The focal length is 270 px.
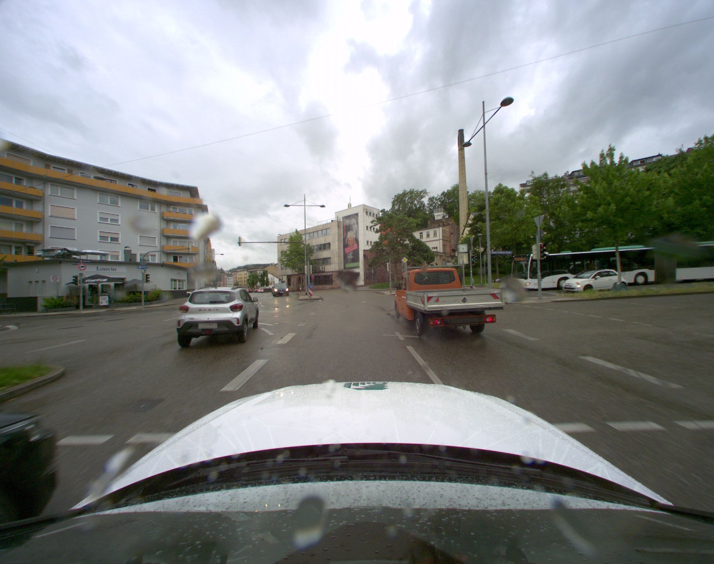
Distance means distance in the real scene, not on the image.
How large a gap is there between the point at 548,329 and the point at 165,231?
5291 cm

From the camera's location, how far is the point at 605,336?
21.3 ft

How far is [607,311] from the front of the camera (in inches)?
397

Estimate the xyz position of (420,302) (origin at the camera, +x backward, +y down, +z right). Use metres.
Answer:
(-6.50, 0.53, 1.43)

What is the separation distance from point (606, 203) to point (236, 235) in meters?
28.2

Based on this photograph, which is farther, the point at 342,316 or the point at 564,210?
the point at 564,210

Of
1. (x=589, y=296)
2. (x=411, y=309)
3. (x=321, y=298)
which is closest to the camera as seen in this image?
(x=411, y=309)

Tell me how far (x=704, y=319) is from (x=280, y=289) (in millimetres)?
31304

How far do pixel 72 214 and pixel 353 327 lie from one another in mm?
49316

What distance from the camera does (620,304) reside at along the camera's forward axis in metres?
11.7

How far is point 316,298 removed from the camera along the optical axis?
2363cm

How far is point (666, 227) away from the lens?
28.6m

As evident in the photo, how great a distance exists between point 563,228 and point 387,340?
116 feet

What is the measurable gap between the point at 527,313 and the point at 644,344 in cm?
479

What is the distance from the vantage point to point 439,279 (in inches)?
325

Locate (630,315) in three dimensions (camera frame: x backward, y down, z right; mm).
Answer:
(-9172, 1175, 9206)

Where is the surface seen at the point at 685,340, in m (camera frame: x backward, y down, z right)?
(-6.04, 1.35, 7.31)

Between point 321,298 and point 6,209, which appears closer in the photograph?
point 321,298

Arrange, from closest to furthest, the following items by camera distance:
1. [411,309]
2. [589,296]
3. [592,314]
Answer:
[411,309], [592,314], [589,296]

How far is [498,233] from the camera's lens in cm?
2526

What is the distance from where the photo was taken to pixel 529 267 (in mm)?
20425

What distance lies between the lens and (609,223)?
50.8 feet

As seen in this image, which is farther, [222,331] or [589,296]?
[589,296]
